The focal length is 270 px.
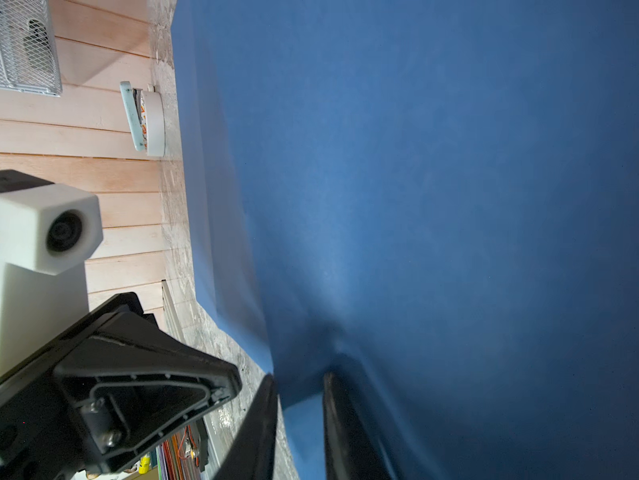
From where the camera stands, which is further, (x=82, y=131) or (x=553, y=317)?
(x=82, y=131)

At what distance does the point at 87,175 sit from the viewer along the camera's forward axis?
489 mm

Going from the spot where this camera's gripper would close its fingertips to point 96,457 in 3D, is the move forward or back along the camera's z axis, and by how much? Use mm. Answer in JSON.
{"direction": "forward", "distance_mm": 26}

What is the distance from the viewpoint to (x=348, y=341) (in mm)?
94

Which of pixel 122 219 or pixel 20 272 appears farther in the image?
pixel 122 219

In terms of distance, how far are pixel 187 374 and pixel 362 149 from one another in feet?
0.392

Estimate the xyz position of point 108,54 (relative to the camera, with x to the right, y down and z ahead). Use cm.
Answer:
(-38.2, -31.2, 45.7)

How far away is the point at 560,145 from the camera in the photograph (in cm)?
4.3

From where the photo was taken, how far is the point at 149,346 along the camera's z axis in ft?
0.419

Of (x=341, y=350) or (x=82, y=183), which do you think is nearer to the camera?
(x=341, y=350)

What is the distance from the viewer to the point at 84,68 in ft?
1.455

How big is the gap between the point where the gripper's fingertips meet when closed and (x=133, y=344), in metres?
0.093

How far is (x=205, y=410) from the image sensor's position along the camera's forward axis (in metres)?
0.127

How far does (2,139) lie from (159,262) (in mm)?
324

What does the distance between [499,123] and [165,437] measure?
0.568ft

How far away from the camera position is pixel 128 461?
0.127 m

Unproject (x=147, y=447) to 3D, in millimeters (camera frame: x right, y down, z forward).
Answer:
(-84, 95, 127)

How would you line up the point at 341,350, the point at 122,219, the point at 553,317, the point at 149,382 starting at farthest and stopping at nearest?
the point at 122,219
the point at 149,382
the point at 341,350
the point at 553,317

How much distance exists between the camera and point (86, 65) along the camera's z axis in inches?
17.48

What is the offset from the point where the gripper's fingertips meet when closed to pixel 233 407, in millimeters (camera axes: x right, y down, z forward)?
(-72, 88, 139)

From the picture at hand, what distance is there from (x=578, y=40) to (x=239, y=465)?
93mm

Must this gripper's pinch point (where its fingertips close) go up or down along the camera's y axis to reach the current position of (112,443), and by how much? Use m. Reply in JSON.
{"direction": "down", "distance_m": 0.040}

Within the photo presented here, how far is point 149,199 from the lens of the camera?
0.565 meters

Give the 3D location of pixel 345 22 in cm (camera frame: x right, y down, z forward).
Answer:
(0.6, -4.6, 6.0)

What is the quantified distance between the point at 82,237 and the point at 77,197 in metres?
0.018

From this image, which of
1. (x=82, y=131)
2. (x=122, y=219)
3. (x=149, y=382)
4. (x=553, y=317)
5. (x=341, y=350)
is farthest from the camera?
(x=122, y=219)

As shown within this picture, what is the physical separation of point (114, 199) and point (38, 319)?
51.2 cm
